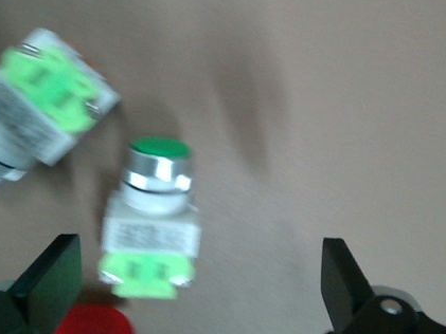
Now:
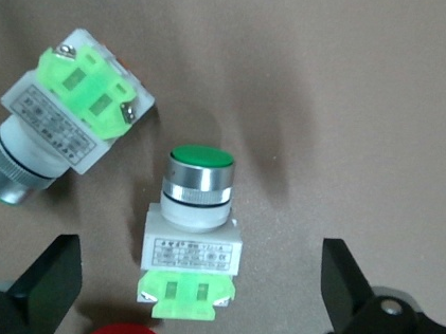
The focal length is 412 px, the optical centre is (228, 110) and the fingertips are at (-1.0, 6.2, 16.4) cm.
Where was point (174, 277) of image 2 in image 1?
[134, 258]
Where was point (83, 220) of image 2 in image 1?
[49, 206]
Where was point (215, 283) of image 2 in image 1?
[174, 264]
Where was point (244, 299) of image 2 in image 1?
[205, 279]
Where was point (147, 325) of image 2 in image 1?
[112, 304]
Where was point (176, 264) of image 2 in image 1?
[136, 246]
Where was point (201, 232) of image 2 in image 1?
[160, 216]
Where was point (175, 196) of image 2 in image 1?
[135, 183]
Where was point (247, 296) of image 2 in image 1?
[208, 276]
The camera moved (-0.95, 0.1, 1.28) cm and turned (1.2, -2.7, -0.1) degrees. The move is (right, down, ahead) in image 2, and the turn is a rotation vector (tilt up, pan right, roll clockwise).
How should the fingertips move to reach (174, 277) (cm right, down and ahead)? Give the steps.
Same point in image 1: (134, 258)
Lens distortion: small
With the camera's turn undone = (134, 258) rotated by (-1.2, 2.7, 0.1) degrees = (153, 266)
Disparity in x = 153 - 174 = -21 px
Pixels from centre = 153 - 228 = -75 px
Depth = (focal length × move right - pixels from centre × move ahead) / disparity = (412 × (-0.95) - (-75) × 1.28) / (-21) = (-391.4 - (-96)) / (-21) = -295.4 / (-21) = 14.1 cm
Right of the camera = (x - centre x) × depth / focal length = (174 - 228) × 14.1 / 412 = -1.8 cm
Down from the camera = (y - centre y) × depth / focal length = (277 - 110) × 14.1 / 412 = 5.7 cm
From the fingertips = (right, down, depth) - fingertips = (-1.8, 5.7, 14.1) - (-1.0, 6.2, 16.4) = (-0.8, -0.5, -2.3) cm
If I closed now, would that point be between the fingertips? yes
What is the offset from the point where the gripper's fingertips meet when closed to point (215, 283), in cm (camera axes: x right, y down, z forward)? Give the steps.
Same point in image 1: (174, 264)
Lens distortion: small
With the camera's turn undone = (174, 264) rotated by (-1.2, 2.7, 0.1) degrees = (193, 273)
Disparity in x = 193 - 215 = -22 px
Pixels from centre = 193 - 228 = -35 px
Depth = (focal length × move right - pixels from centre × move ahead) / disparity = (412 × (-0.95) - (-35) × 1.28) / (-22) = (-391.4 - (-44.8)) / (-22) = -346.6 / (-22) = 15.8 cm
Right of the camera = (x - centre x) × depth / focal length = (215 - 228) × 15.8 / 412 = -0.5 cm
Down from the camera = (y - centre y) × depth / focal length = (283 - 110) × 15.8 / 412 = 6.6 cm
From the fingertips = (right, down, depth) - fingertips = (-0.5, 6.6, 15.8) - (-1.0, 6.2, 16.4) = (0.5, 0.4, -0.6) cm
If I closed now, would that point be between the fingertips? yes
